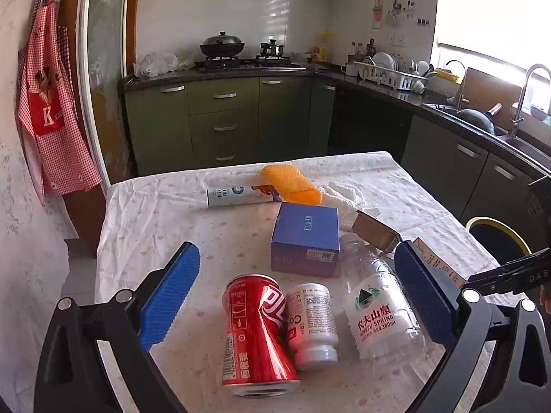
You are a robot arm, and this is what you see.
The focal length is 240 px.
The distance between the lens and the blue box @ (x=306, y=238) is 10.4 inches.
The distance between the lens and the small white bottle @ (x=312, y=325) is 7.2 inches.
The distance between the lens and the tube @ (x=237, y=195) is 14.7 inches.
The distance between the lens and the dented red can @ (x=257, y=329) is 6.2 inches.
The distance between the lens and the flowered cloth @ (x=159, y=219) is 13.2 inches.
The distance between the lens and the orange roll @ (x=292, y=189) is 12.9 inches.
